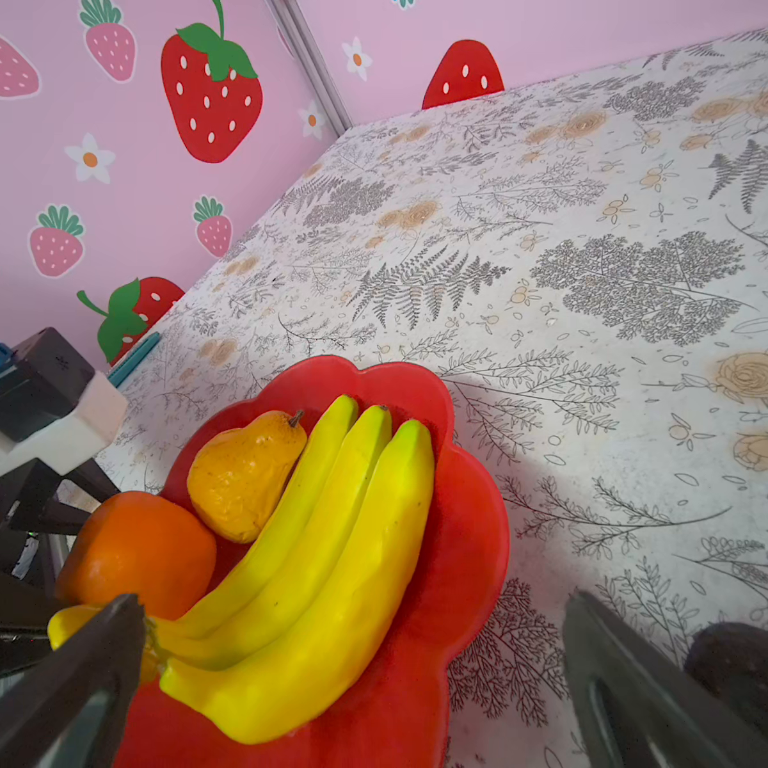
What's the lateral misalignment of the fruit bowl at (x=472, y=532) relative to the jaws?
5.0 centimetres right
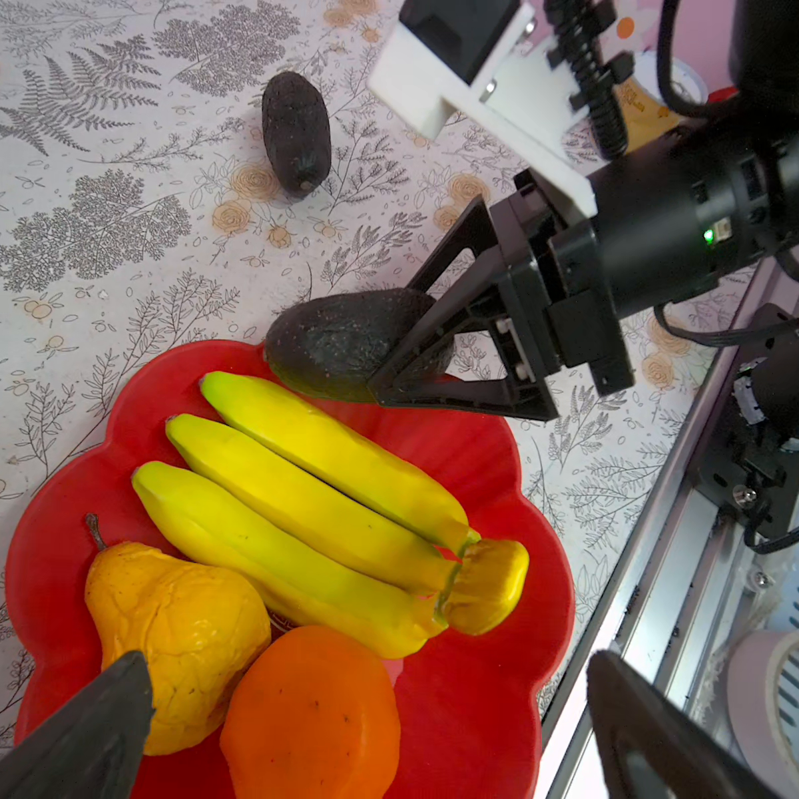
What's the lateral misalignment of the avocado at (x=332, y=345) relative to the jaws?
2.3 centimetres left
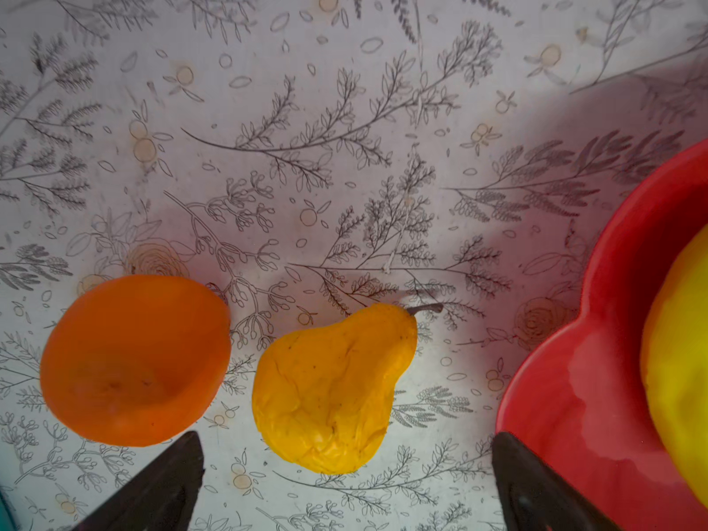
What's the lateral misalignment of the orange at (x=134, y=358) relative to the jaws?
8.9 centimetres left
